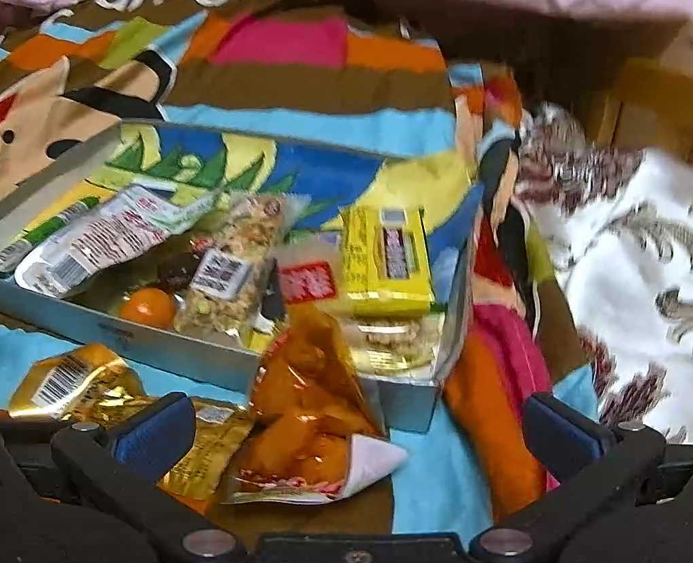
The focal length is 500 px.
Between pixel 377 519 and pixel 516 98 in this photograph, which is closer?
pixel 377 519

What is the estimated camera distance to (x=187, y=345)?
231 millimetres

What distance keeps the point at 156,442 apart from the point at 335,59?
482 mm

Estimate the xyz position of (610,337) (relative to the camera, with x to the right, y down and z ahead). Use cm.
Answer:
(13.4, 2.9, 23.3)

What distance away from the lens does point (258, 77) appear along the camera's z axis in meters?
0.494

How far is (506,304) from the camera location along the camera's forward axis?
0.912 ft

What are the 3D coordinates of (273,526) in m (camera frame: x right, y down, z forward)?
(-0.027, 0.090, 0.171)

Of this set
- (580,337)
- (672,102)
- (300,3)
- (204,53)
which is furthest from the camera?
(300,3)

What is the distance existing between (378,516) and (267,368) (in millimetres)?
74

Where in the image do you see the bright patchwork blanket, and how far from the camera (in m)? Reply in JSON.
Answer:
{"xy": [442, 478], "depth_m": 0.193}

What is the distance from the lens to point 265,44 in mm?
516

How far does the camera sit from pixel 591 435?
3.60 inches

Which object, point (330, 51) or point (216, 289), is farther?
point (330, 51)

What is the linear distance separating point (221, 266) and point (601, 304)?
0.209 m

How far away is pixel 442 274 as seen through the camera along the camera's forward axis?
1.013 ft

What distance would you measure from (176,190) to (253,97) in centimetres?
14.3

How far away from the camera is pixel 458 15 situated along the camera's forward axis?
0.645 metres

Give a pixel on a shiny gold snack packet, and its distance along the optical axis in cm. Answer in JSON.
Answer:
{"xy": [81, 383], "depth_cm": 22.7}

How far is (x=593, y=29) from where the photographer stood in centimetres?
59.7

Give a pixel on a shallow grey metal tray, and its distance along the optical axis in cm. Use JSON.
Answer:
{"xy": [190, 345], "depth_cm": 23.1}

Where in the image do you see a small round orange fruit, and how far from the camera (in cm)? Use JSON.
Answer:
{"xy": [145, 306], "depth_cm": 25.2}

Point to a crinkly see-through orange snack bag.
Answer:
(309, 417)

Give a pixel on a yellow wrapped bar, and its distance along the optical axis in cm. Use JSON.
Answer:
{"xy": [387, 261], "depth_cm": 28.0}
